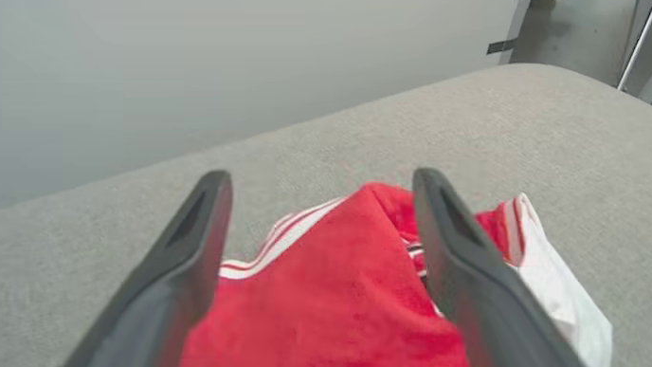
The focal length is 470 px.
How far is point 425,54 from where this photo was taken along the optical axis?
0.675 m

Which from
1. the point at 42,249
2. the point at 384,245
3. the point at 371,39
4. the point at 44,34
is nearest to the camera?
the point at 384,245

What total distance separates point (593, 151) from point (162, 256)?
466mm

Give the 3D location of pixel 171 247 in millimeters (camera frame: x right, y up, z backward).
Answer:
(-28, -12, -83)

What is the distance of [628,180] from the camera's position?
1.359 ft

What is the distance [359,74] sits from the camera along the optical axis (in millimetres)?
646

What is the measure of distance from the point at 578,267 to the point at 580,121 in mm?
237

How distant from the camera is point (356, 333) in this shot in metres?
0.197

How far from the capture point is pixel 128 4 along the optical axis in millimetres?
456

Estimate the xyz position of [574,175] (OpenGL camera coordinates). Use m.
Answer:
(0.215, 0.007, -0.408)

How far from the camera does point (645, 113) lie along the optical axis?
53.0cm

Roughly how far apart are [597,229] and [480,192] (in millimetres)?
86

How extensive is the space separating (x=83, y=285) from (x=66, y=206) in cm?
8.2

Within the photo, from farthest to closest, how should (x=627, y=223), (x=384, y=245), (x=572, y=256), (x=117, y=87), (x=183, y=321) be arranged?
(x=117, y=87) → (x=627, y=223) → (x=572, y=256) → (x=384, y=245) → (x=183, y=321)

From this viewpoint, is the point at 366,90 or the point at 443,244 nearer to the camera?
the point at 443,244

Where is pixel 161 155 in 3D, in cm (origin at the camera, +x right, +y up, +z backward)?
(-21.2, 3.6, -58.6)

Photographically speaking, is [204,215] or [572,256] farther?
[572,256]

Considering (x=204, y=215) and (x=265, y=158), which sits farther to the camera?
(x=265, y=158)

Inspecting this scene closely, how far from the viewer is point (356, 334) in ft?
0.645

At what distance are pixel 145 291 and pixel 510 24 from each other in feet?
2.505

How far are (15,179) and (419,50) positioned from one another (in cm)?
55.3

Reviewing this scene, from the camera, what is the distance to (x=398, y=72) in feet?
2.210

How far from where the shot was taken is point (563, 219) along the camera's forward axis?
0.358 meters
